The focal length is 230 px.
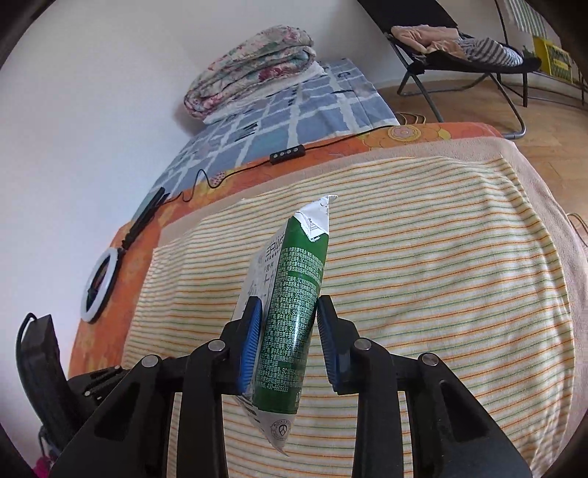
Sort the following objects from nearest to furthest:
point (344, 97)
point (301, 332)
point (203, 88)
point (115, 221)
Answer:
point (301, 332), point (344, 97), point (115, 221), point (203, 88)

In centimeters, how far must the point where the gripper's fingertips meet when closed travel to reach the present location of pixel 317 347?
7.2

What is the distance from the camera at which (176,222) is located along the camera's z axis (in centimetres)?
41.7

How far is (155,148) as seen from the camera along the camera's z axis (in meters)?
0.915

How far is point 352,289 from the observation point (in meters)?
0.192

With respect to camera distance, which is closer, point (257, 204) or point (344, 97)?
point (257, 204)

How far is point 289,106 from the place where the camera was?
0.696 m

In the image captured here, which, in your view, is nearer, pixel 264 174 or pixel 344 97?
pixel 264 174

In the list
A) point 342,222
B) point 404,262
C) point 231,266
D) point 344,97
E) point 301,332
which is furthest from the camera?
point 344,97

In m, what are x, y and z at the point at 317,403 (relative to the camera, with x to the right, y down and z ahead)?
(0.023, 0.126, 0.146)

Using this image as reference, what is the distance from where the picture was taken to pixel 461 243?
0.165 m

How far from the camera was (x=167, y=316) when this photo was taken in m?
0.271

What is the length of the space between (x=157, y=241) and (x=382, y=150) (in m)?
0.481

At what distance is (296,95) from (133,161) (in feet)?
2.506

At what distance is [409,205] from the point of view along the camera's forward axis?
0.692ft

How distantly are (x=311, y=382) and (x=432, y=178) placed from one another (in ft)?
0.802

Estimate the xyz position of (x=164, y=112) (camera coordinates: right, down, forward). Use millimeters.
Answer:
(-691, -731, 957)

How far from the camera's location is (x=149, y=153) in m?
0.876

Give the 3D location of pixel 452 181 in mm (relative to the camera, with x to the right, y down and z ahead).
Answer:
(185, -71, 200)

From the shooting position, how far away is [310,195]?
0.912 ft

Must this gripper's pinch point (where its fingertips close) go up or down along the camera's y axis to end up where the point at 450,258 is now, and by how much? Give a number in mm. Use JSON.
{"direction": "up", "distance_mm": 24}

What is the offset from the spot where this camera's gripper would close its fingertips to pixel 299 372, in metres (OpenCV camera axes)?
(0.004, 0.024, -0.035)

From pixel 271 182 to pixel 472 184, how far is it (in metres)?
0.277

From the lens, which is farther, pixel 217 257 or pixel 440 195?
pixel 217 257

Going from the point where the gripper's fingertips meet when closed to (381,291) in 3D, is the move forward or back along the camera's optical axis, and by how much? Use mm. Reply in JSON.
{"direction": "forward", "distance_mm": 49}

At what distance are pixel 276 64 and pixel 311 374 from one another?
1.167m

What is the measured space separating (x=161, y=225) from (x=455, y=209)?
1.885 ft
